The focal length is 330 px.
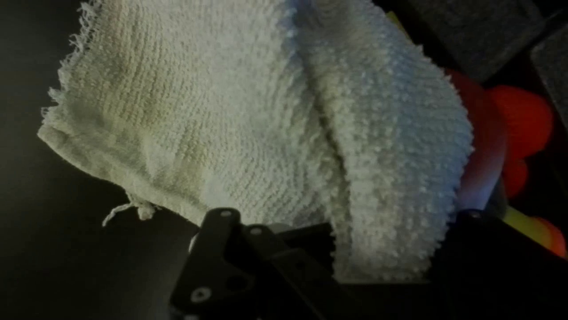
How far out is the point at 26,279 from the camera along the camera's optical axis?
232mm

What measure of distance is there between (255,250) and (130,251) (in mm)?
161

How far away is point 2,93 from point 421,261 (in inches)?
9.76

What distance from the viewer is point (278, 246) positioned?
106 mm

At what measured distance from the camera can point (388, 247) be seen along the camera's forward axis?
106 mm

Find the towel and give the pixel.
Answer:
[249,111]

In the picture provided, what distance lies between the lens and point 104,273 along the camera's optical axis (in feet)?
0.759

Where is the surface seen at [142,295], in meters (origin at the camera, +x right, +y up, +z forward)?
(-0.104, -0.097, 0.236)

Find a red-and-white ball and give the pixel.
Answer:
(483, 146)

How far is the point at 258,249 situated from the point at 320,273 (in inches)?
0.94

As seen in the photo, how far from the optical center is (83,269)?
0.756 feet

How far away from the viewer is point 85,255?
22.8 cm

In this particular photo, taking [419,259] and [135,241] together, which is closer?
[419,259]

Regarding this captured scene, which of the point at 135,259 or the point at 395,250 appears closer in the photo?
the point at 395,250

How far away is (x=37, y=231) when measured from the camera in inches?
8.78

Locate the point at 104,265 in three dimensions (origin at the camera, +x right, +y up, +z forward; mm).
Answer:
(-128, -73, 230)

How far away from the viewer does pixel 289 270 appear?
9.0cm
